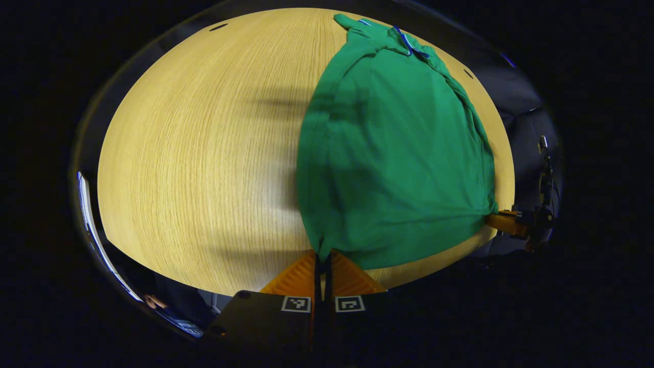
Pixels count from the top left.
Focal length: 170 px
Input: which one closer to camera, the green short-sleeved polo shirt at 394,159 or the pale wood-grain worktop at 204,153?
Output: pale wood-grain worktop
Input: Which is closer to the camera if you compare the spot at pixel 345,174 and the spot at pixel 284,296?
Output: spot at pixel 284,296
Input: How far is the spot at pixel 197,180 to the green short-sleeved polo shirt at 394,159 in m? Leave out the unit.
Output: 0.185
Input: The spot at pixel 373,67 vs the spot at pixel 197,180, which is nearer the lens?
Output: spot at pixel 197,180
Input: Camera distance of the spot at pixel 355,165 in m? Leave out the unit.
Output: 0.140
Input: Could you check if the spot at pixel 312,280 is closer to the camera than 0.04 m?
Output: No.
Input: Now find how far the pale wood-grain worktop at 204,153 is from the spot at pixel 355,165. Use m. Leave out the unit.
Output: 0.137
